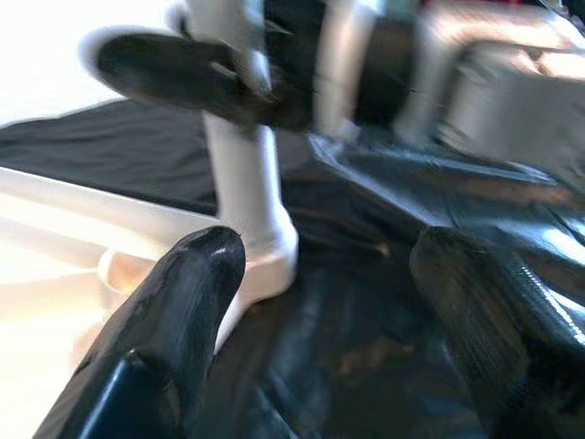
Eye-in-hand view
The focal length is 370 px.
Operator: Please estimate how far the point at (538, 315) lies from the point at (465, 44). Measure in cm.
Robot: ~9.7 cm
Operator: the depth at the point at (502, 301)? Measure in cm.
Robot: The camera is 6.5 cm from the point at (502, 301).
Operator: Please compare the point at (195, 315) and the point at (296, 311) and say which is nearer to the camera.
Robot: Should be the point at (195, 315).
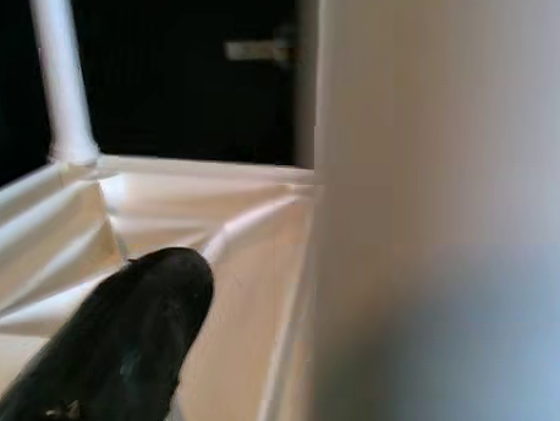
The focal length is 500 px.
Operator: Please estimate how far the point at (143, 274) lies from the point at (276, 55). Measure in cm.
Robot: ~75.7 cm
Operator: the depth at the point at (155, 185)? Measure in cm.
Robot: The camera is 52.6 cm from the point at (155, 185).
Operator: Please compare the point at (276, 55) and the point at (155, 364) and say which is nearer to the camera.
Robot: Should be the point at (155, 364).
